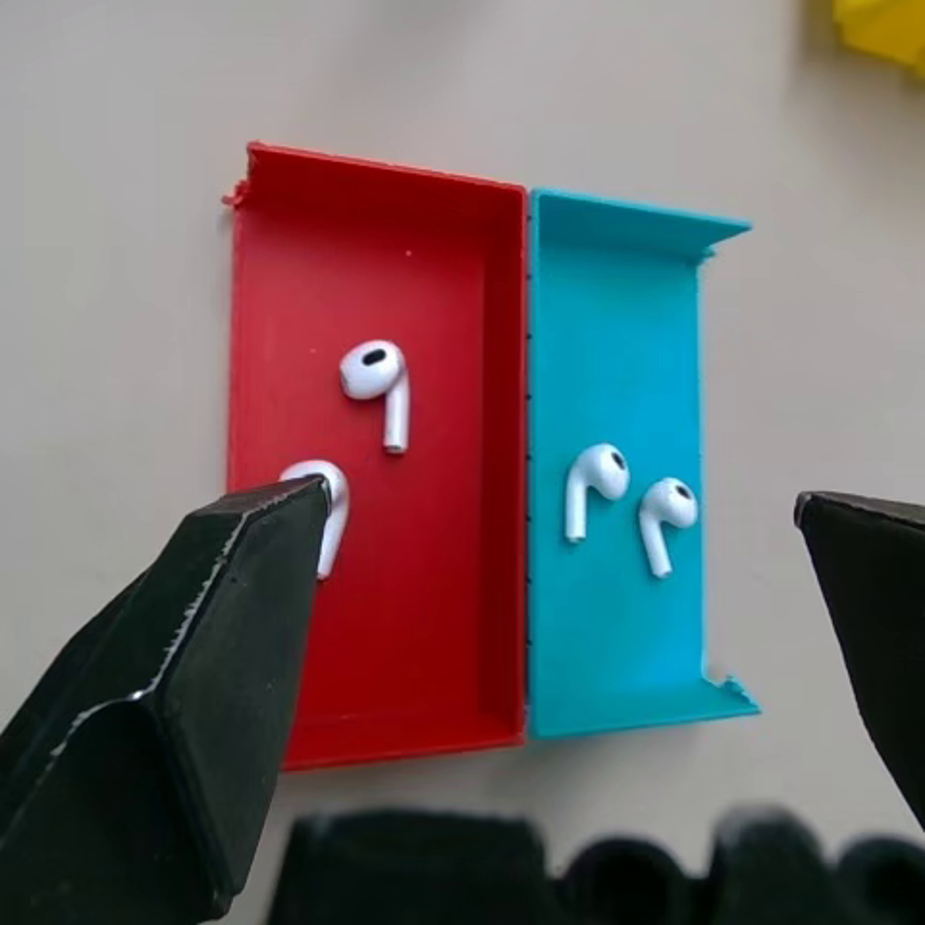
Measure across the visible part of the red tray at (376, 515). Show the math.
Physical size ~ 14.6 cm
Edge pixels: (376, 164), (376, 758)
Size in pixels = 758 - 164 = 594 px
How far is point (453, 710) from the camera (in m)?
0.211
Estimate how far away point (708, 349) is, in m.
0.252
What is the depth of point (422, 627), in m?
0.210
